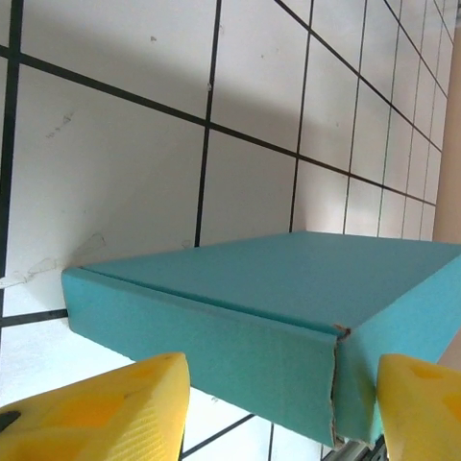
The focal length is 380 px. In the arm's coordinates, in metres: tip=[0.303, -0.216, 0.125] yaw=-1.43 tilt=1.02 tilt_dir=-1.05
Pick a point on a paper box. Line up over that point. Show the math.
Paper box: at (282, 322)
Where the gripper would land: (48, 293)
Offset right in the picture ≈ 0.011 m
Offset up in the picture ≈ 0.008 m, after correcting for the viewing angle (in raw pixels, the point is below the landing spot)
Picture right, in the arm's axes = (cos(yaw), sin(yaw)) = (cos(-1.43), sin(-1.43)) = (0.140, -0.990)
Picture up, in the arm's axes = (-sin(yaw), cos(yaw)) = (0.990, 0.140)
Move = offset right * picture right + offset up * picture up = 0.011 * (0.140, -0.990) + 0.008 * (0.990, 0.140) = (0.009, -0.010) m
Goal = tip + move = (0.303, -0.216) + (0.009, -0.010) = (0.312, -0.226) m
Length of the move = sqrt(0.009^2 + (-0.010)^2) = 0.013 m
Lined up before moving (within 0.02 m)? 0.013 < 0.02, so yes
